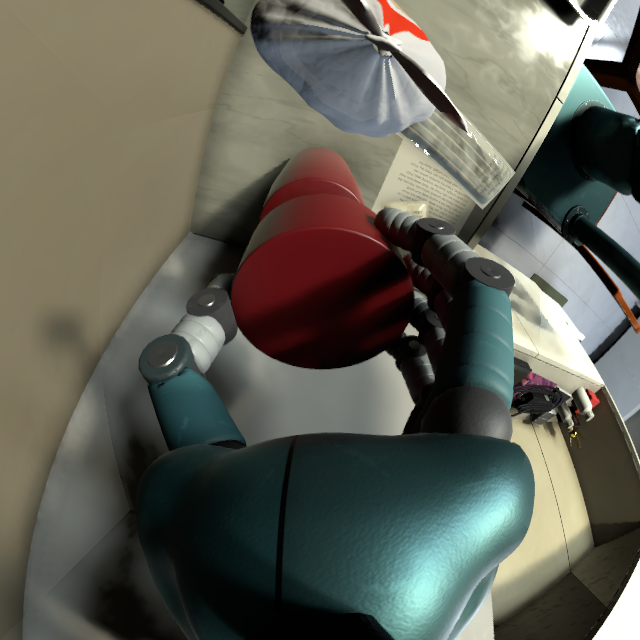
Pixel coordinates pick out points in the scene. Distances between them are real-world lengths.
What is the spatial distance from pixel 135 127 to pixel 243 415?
0.26m

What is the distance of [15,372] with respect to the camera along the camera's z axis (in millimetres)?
90

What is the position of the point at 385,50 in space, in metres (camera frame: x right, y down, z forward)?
(0.044, -0.182, 0.123)

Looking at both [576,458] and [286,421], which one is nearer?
[286,421]

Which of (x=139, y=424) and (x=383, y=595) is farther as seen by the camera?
(x=139, y=424)

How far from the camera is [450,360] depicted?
5.5 cm

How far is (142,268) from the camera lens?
0.26m

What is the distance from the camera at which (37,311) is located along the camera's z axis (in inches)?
4.19

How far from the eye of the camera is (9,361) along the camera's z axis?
8.4cm

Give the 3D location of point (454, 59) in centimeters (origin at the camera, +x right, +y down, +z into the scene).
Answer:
(17.1, -33.1, 21.7)

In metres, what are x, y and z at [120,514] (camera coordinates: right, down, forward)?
(-0.145, 0.141, 0.132)

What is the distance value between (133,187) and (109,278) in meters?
0.08

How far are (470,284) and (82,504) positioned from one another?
0.27 meters

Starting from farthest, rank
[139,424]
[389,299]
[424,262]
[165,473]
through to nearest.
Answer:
1. [139,424]
2. [389,299]
3. [424,262]
4. [165,473]

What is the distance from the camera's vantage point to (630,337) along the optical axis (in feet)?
4.99

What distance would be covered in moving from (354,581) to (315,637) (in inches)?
0.43

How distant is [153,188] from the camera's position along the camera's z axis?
0.22 m

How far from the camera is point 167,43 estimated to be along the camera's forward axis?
0.363 feet

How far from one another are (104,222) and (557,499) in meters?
1.41

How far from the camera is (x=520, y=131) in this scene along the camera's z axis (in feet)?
0.88

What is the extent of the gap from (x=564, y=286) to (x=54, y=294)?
235.3cm

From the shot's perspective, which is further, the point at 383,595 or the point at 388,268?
the point at 388,268

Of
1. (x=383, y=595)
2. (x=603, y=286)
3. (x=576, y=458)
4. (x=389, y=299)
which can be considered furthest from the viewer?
(x=603, y=286)
